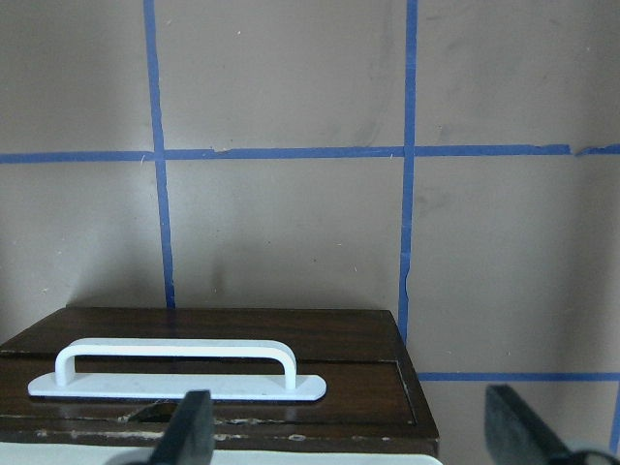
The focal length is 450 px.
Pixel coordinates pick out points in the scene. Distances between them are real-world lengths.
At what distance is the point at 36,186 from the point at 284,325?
0.951 ft

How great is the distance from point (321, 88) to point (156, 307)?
11.20 inches

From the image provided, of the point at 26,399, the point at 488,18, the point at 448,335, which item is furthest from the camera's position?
the point at 448,335

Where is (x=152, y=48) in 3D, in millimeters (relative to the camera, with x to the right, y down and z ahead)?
(-156, -172, 426)

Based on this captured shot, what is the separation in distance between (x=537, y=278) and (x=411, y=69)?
9.76 inches

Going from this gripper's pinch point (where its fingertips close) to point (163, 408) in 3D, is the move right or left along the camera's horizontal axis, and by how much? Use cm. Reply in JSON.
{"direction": "left", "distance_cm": 11.4}

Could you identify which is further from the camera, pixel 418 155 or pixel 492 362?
pixel 492 362

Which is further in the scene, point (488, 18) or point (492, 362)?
point (492, 362)

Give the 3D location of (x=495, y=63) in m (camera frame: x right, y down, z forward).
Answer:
(0.169, -0.157, 0.421)

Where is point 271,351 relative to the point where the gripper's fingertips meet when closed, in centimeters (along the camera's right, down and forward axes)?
(-4.1, 2.4, 15.1)

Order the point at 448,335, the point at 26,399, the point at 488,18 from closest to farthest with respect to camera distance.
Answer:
1. the point at 26,399
2. the point at 488,18
3. the point at 448,335

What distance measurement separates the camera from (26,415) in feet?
0.947

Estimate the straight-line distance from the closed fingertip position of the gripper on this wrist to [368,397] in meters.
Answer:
0.167

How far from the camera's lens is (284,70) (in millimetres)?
427

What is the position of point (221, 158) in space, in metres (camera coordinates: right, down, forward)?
(-0.094, -0.071, 0.445)

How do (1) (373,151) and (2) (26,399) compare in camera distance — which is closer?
(2) (26,399)

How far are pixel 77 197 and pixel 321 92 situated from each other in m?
0.269

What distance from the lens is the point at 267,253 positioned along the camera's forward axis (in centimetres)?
46.3

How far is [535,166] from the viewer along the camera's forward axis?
1.439 feet

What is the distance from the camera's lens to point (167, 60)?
428mm

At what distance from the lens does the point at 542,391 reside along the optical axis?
1.598 feet

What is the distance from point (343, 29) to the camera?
1.372ft

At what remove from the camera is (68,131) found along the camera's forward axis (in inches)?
17.45

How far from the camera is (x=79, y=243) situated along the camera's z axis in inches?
18.36

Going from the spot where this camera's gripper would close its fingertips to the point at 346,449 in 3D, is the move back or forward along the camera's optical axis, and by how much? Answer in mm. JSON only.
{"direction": "forward", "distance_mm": 111}

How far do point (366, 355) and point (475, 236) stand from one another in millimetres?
175

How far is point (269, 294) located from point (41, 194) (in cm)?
25.6
